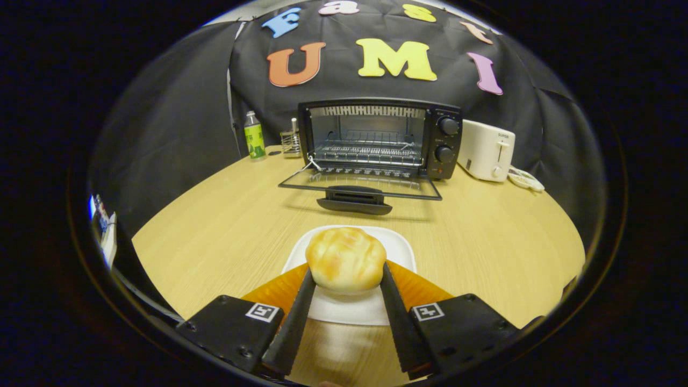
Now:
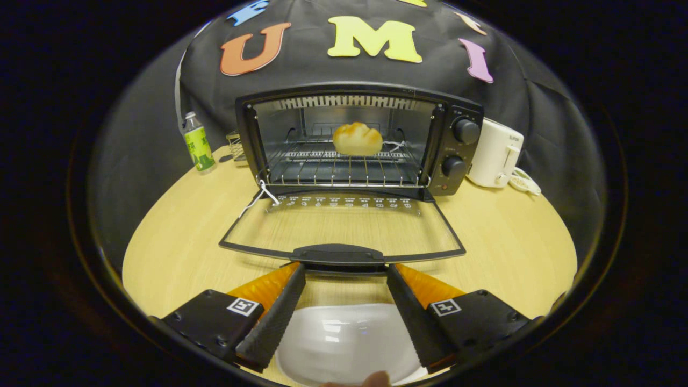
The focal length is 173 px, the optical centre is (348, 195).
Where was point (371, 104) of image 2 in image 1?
[387, 113]
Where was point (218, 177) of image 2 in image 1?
[267, 165]
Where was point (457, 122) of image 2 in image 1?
[440, 120]
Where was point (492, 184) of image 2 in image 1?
[490, 177]
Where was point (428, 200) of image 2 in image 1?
[424, 177]
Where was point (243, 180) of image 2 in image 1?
[289, 167]
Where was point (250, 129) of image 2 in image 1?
[306, 124]
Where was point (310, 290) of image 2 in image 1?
[332, 221]
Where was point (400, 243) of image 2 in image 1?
[401, 201]
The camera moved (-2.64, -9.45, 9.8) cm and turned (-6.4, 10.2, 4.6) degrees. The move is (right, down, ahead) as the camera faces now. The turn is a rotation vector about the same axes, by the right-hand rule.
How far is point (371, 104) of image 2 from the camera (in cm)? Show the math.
Match in image 1: (387, 113)
Lens distortion: too large to triangulate
Estimated depth ≈ 18.1 cm
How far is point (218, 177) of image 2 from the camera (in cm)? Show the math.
Match in image 1: (267, 165)
Lens distortion: too large to triangulate
Estimated depth ≈ 33.4 cm
